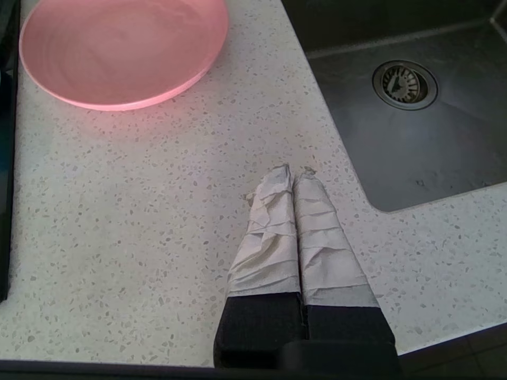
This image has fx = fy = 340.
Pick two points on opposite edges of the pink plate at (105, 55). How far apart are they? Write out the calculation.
Physical size ≈ 18.7 cm
Edge pixels: (20, 55), (217, 55)
Size in the image = 217 - 20 = 197 px
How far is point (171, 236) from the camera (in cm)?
27.2
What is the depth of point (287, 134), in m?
0.314
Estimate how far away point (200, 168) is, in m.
0.299
